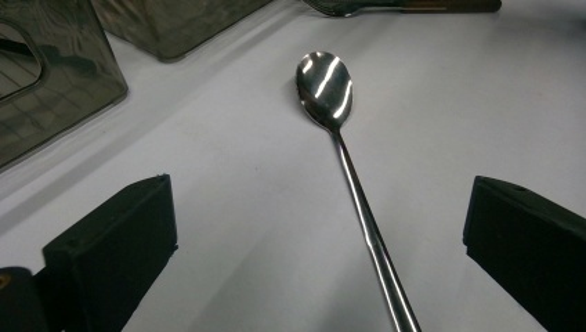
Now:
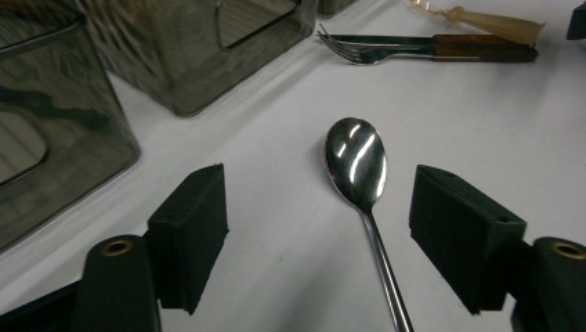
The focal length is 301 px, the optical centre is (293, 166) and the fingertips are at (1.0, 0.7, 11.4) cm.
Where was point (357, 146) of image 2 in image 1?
[324, 70]
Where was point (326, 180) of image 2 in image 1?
[298, 107]
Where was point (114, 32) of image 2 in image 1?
out of view
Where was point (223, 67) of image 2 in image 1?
[204, 19]
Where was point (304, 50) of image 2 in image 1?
[281, 6]
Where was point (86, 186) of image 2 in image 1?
[78, 116]
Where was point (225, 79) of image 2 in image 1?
[206, 30]
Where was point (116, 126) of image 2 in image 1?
[106, 69]
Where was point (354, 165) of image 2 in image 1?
[321, 86]
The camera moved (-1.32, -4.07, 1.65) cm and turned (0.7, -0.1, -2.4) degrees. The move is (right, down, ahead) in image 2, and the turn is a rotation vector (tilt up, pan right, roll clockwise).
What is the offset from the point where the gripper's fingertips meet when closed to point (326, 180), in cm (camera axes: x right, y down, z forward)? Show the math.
In image 1: (298, 107)
Lens distortion: small
Without the rotation = (298, 107) rotated by (-0.7, 0.1, 2.4) degrees = (301, 111)
Shift in y = 111 - 180 = -69 px
Pixels from centre = 111 - 166 = -55 px
Depth = (focal length · move down - pixels from centre · move ahead) / shift = (301 · (-4.07) - (-55) · 1.65) / (-69) = (-1225.07 - (-90.75)) / (-69) = -1134.32 / (-69) = 16.4 cm
Right of the camera = (x - centre x) · depth / focal length = (326 - 293) · 16.4 / 301 = 1.8 cm
Down from the camera = (y - centre y) · depth / focal length = (180 - 166) · 16.4 / 301 = 0.8 cm
Offset = (right, down, depth) - fingertips = (1.8, 0.8, 16.4) - (1.0, 0.7, 11.4) = (0.8, 0.1, 5.0) cm
Is that point where the fingertips would close? no
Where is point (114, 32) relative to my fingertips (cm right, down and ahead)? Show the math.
In image 1: out of view, so can't triangulate
Depth ≈ 16.6 cm
Right of the camera ≈ -10.0 cm
Down from the camera ≈ -7.5 cm
Offset = (right, down, depth) - fingertips = (-10.0, -7.5, 16.6) - (1.0, 0.7, 11.4) = (-11.0, -8.2, 5.2) cm
Is that point where the fingertips would close? no
